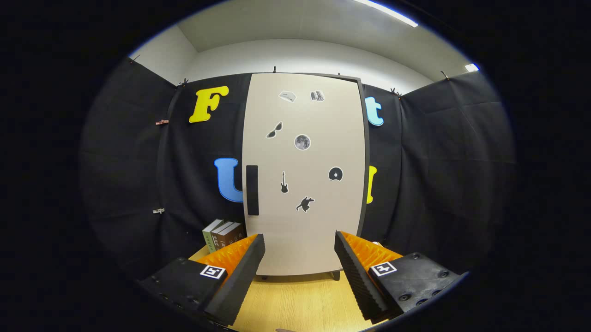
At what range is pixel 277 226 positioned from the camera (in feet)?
1.24

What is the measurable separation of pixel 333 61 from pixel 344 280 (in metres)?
1.77

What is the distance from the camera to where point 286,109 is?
14.55 inches

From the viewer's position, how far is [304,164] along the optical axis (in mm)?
385

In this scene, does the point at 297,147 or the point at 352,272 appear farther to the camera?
the point at 297,147

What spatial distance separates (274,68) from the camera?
86.3cm

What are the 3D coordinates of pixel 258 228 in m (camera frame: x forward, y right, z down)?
(0.370, -0.108, 0.172)

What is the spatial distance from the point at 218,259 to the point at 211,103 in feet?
3.44

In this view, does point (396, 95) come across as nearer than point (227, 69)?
No

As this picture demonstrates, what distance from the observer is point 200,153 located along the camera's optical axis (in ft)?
2.62

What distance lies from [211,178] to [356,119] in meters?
0.85

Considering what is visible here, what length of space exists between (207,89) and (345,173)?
1.08 meters

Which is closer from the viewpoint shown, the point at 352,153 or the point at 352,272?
the point at 352,272

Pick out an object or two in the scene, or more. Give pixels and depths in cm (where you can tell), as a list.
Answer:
- dark vertical handle [252, 190]: 36.3 cm
- cabinet door [302, 175]: 38.5 cm
- wooden table [296, 304]

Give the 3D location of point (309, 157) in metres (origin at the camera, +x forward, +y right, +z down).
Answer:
(0.387, 0.027, -0.043)

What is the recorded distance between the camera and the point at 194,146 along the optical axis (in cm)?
78.6

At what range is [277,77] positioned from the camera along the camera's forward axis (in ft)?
1.18

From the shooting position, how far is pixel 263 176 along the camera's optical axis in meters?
0.37
